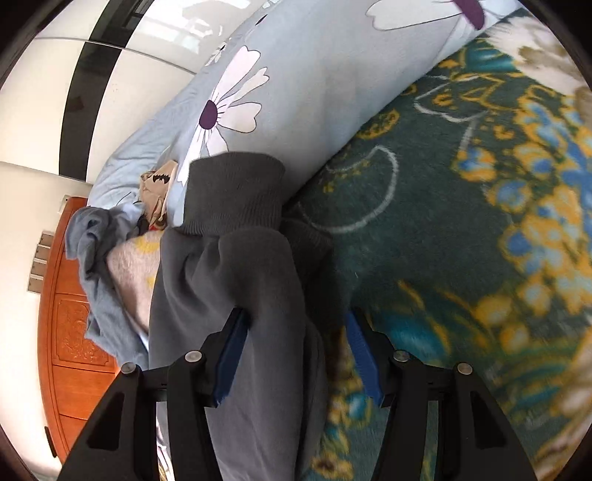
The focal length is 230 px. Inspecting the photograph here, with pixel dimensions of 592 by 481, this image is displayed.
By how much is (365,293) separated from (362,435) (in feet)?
0.270

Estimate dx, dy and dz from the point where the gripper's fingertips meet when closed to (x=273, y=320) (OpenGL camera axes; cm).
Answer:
(-1.1, 0.5, 2.5)

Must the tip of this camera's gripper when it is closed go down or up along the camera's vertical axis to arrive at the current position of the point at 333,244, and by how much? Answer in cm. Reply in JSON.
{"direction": "up", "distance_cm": 4.2}

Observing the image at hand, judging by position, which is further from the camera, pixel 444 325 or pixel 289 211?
pixel 289 211

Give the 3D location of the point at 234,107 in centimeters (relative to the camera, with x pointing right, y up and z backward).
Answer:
(-5.1, 12.3, -15.7)

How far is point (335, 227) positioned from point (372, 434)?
4.78 inches

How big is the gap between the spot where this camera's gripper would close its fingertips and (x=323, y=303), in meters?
0.017

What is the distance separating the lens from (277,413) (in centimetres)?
9.6

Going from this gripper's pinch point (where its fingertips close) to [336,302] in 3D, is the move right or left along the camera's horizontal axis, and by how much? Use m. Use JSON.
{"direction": "right", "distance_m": 0.022}

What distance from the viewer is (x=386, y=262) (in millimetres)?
107

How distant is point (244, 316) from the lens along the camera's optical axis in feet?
0.350

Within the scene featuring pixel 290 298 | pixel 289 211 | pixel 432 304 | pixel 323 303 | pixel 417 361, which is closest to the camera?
pixel 417 361

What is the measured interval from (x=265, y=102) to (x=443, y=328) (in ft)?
0.559

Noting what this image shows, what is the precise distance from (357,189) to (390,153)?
29 mm

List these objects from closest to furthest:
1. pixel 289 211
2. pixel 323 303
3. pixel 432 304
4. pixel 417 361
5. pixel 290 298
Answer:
pixel 417 361, pixel 432 304, pixel 290 298, pixel 323 303, pixel 289 211

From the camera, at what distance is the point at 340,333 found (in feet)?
0.393

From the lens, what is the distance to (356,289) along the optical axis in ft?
0.384

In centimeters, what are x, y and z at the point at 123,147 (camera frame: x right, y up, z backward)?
(-63.7, 39.5, -59.5)

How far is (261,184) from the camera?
13.4 cm

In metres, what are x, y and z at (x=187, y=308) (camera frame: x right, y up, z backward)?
(-0.069, -0.035, -0.132)

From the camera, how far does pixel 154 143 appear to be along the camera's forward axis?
1.891ft

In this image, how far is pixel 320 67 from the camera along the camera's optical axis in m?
0.102

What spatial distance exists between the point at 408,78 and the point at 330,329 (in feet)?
0.519

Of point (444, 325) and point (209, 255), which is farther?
point (209, 255)

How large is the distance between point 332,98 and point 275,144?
0.154 feet

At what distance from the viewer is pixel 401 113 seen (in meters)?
0.106

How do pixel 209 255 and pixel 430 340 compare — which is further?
pixel 209 255
